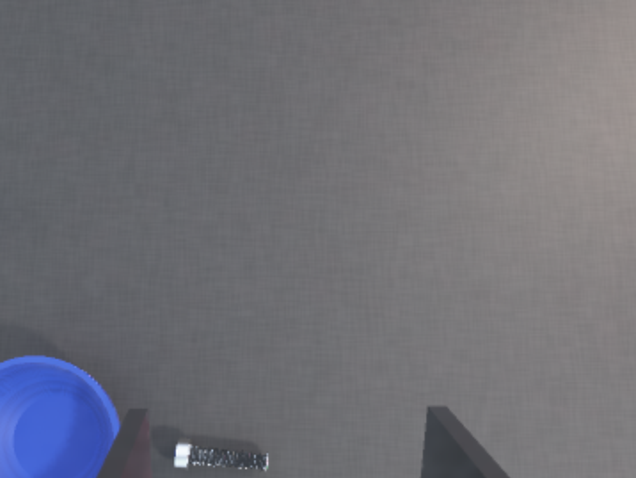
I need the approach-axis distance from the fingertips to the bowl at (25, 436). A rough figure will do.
~147 mm
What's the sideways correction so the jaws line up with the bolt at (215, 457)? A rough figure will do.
24 mm left
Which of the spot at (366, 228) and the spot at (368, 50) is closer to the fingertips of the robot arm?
the spot at (366, 228)
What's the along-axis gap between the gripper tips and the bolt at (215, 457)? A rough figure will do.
~131 mm
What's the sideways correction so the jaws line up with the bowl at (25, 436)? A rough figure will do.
127 mm left
